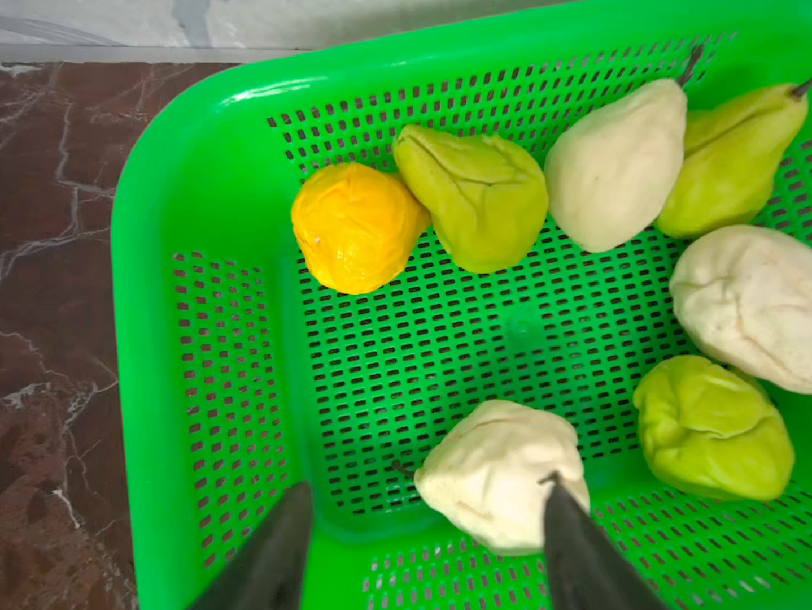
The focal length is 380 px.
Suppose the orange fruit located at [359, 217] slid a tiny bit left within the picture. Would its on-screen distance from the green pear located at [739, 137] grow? Yes
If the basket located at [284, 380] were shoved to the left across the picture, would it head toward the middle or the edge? The edge
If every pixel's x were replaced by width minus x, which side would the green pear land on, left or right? Left
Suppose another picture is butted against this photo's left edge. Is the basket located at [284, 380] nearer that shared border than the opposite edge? Yes
